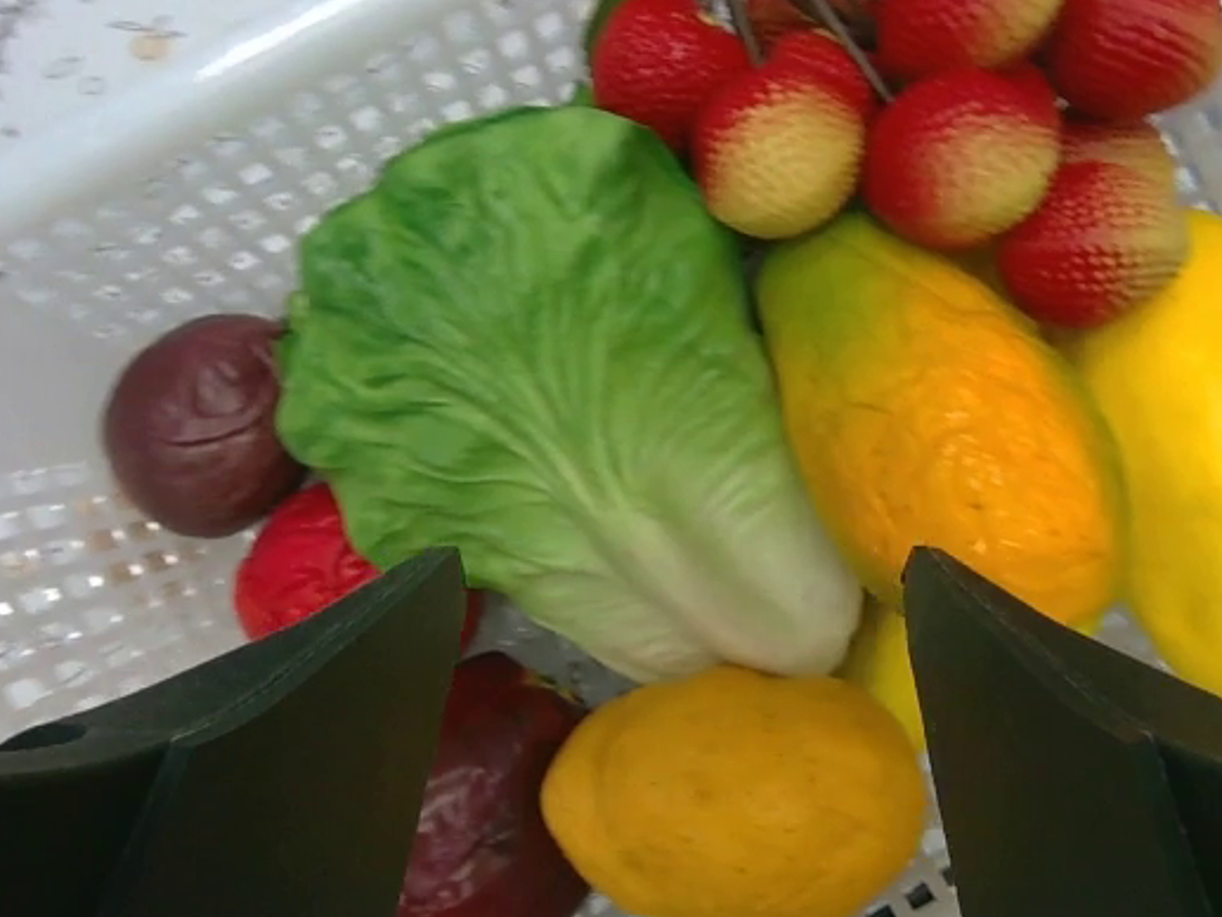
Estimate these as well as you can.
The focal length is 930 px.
Q: How wide is the green lettuce where the fingers would close on it? Round it.
A: 11cm
Q: how far away is the green lettuce from the camera in this shot
Round it.
A: 21cm
Q: The dark red round fruit @ 197,454 is how far from the camera? Round it.
A: 25cm
Q: how far away is the white slotted basket from the camera in this shot
Round it.
A: 22cm
